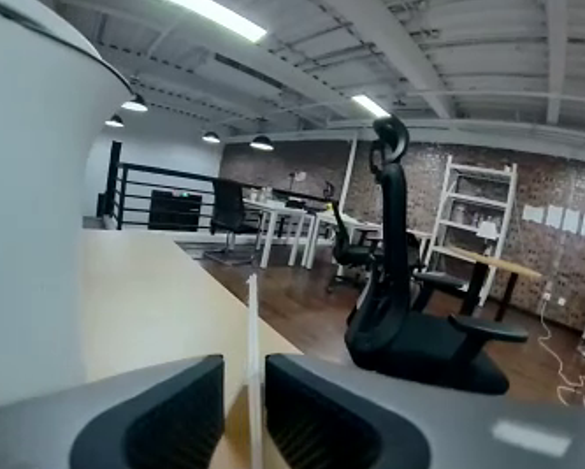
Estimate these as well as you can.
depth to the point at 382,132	0.90 metres
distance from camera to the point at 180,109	3.99 metres
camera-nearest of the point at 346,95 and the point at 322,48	The point at 322,48
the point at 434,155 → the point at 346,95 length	1.64 metres
